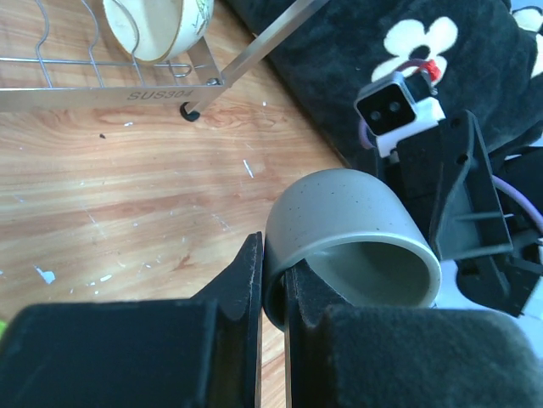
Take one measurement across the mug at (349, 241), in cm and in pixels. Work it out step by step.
Actual span ≈ 5.7 cm
Edges: (265, 254), (419, 232)
Span in pixels = sqrt((419 - 265)^2 + (254 - 232)^2) = 156 px
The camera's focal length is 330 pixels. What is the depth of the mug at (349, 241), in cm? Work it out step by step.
Distance from the camera = focal length * actual span / span in pixels = 330 * 5.7 / 156 = 12.1 cm
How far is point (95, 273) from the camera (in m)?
0.270
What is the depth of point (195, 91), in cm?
33.3
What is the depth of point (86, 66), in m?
0.315
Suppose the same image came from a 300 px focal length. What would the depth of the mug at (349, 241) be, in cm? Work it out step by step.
Distance from the camera = focal length * actual span / span in pixels = 300 * 5.7 / 156 = 11.0 cm
